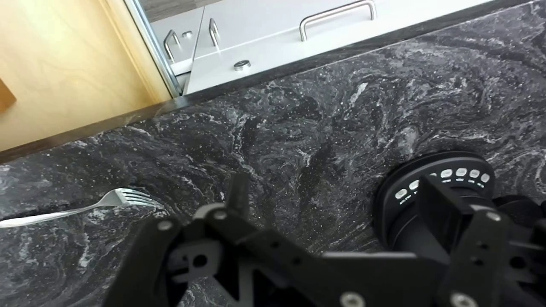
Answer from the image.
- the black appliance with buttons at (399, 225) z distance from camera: 419 millimetres
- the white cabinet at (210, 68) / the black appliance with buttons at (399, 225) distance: 346 millimetres
